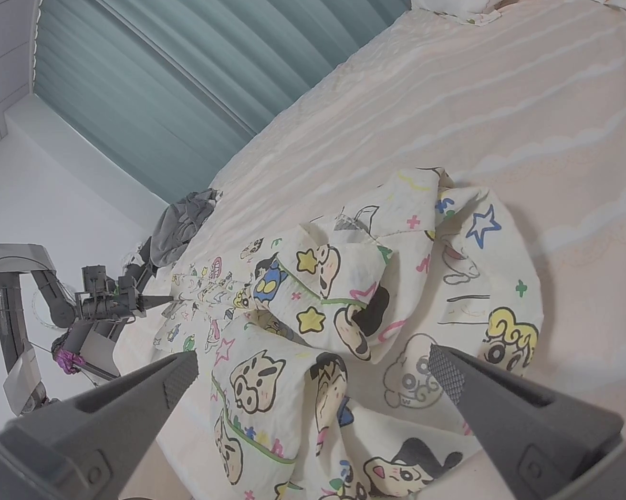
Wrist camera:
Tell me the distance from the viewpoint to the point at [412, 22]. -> Approximately 54.4 centimetres
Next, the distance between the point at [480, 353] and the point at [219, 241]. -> Approximately 55.6 centimetres
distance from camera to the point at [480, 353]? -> Approximately 10.8 centimetres
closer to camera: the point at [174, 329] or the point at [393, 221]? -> The point at [393, 221]
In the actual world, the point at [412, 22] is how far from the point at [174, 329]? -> Approximately 103.8 centimetres
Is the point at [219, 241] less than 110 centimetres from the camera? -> Yes
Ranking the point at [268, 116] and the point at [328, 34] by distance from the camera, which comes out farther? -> The point at [268, 116]
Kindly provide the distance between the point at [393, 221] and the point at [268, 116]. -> Approximately 176.1 centimetres
